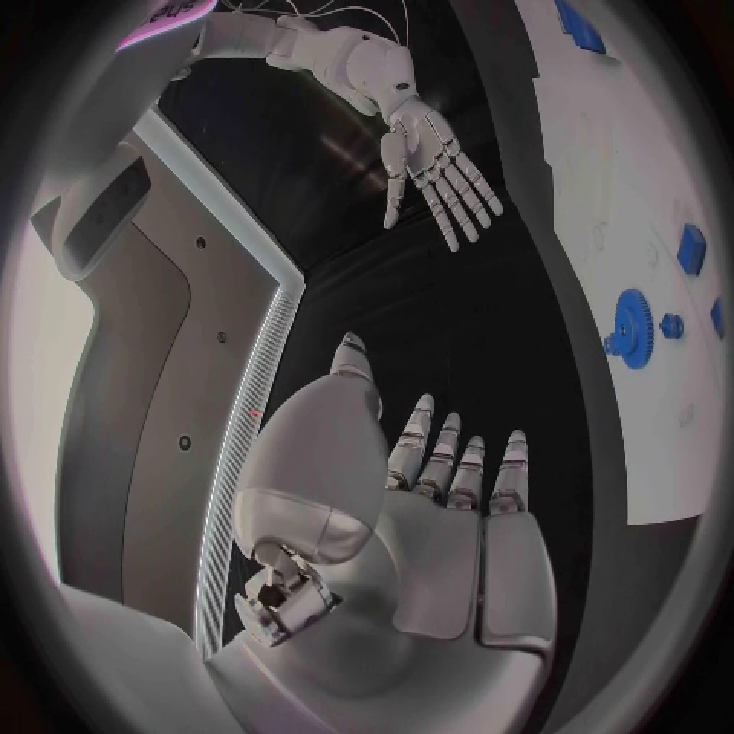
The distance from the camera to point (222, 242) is 46.7 inches.
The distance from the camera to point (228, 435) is 49.3 inches.
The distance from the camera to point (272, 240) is 57.4 inches.
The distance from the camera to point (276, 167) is 38.1 inches.
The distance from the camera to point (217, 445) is 46.7 inches.
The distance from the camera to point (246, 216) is 49.9 inches.
